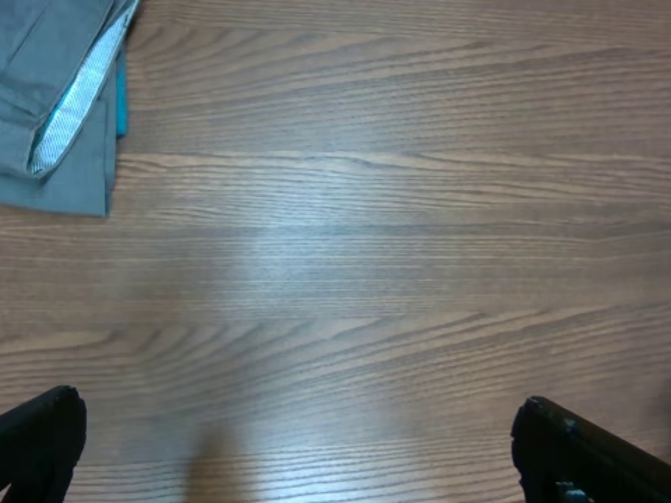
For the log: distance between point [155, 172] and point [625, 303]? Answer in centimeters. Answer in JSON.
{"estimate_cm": 50.8}

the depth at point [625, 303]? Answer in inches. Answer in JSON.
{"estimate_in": 20.2}

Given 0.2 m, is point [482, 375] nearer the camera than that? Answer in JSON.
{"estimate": false}

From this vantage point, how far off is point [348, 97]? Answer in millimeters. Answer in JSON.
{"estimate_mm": 453}

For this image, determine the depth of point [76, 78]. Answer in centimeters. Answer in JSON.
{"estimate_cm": 35.3}

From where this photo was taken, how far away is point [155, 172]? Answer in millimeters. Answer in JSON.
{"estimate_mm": 409}

